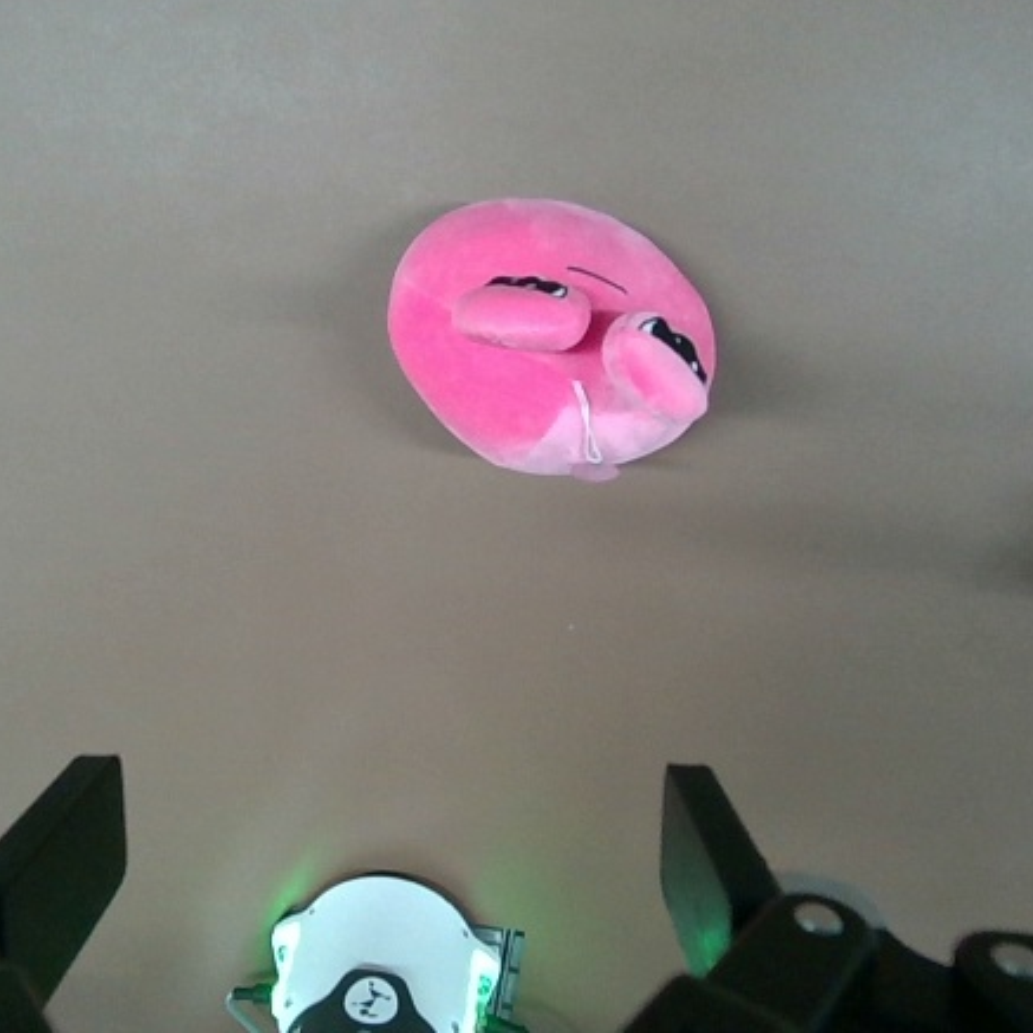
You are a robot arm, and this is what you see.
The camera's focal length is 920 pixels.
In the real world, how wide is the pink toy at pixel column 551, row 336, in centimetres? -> 17.6
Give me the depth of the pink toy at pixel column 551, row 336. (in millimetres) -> 407
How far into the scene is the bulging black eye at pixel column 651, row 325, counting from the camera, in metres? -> 0.425
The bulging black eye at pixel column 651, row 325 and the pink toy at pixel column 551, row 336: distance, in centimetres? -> 5.2
